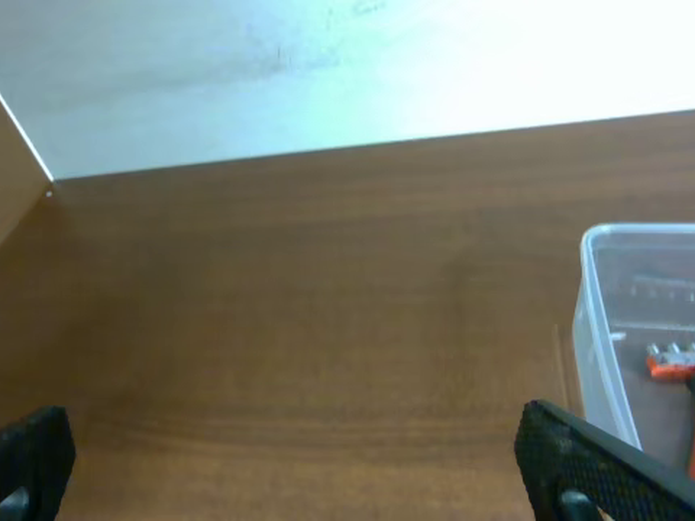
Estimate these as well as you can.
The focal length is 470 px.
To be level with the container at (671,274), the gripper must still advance 8.7 inches.
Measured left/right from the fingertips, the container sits 10.3 inches to the right.
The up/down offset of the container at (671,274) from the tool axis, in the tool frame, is 3.1 inches down.
